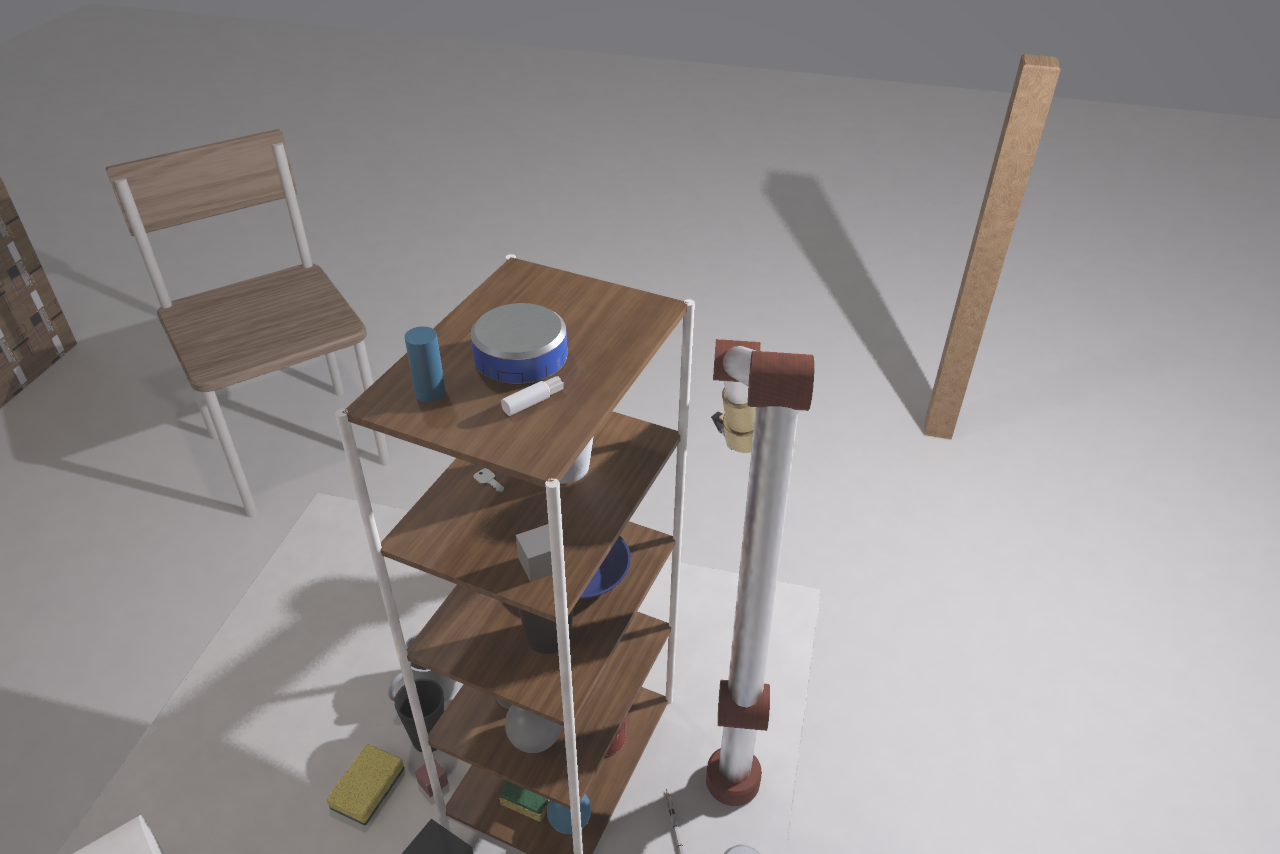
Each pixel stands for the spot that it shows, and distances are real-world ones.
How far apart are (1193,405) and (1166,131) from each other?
7.243ft

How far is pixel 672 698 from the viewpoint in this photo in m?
1.39

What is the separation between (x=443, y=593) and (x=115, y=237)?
2.94 meters

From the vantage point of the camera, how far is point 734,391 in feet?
4.34

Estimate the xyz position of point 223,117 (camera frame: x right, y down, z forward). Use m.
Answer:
(-1.994, -1.482, 4.579)

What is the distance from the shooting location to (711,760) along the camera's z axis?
4.225 ft

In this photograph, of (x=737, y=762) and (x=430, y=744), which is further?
(x=737, y=762)

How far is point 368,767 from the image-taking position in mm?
1286

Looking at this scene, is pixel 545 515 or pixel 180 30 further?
pixel 180 30

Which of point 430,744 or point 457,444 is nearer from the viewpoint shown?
point 457,444

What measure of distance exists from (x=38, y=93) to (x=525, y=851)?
5072 millimetres

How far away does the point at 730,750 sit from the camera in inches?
47.92

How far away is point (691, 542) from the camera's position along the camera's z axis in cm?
252.8

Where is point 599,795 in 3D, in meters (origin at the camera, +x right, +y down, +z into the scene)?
(-0.054, 0.492, 1.277)

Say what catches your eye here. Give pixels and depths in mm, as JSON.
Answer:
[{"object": "plug", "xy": [531, 395], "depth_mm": 814}, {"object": "sponge", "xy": [365, 784], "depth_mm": 1267}]

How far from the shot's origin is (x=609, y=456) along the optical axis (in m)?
1.03

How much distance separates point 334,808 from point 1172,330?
10.290 feet

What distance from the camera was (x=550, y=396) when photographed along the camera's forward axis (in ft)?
2.73
